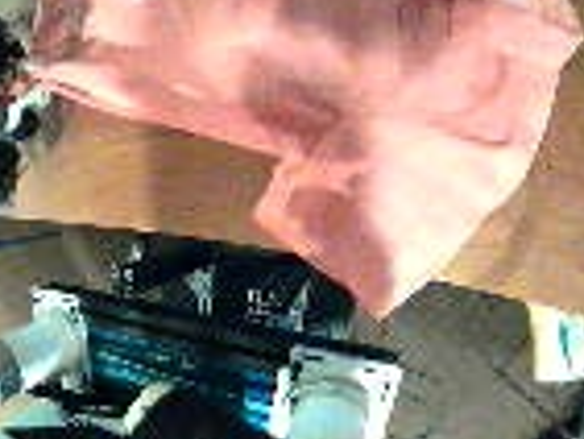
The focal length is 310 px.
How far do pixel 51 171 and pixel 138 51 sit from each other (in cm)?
19.8

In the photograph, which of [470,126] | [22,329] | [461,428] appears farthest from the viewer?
[461,428]

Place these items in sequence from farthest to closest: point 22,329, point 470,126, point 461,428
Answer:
point 461,428 → point 22,329 → point 470,126

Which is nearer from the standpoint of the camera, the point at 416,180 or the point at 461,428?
the point at 416,180

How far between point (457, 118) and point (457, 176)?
50 millimetres

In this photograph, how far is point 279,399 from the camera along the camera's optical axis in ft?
1.128

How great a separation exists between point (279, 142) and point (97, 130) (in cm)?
22.3

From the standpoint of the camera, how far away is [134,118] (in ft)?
1.027

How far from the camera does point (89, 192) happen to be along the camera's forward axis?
1.099ft

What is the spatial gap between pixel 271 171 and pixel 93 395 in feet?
1.562

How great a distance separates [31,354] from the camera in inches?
12.48

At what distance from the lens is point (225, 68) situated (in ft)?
0.971

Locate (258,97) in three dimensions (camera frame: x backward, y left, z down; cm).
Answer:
(-29.4, 2.7, -11.6)

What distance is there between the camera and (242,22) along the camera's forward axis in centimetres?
29.0

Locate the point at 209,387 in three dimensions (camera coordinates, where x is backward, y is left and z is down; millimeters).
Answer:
(-371, 107, 227)

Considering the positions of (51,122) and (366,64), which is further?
(51,122)

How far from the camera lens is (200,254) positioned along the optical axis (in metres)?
0.702

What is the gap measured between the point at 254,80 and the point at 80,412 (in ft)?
1.923

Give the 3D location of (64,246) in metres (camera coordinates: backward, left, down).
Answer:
(-1.275, 1.107, 0.083)

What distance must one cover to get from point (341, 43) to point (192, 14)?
155 millimetres

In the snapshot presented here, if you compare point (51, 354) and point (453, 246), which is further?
point (51, 354)

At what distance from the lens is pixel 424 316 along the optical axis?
0.973m

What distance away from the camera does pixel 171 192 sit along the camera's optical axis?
31.3 centimetres
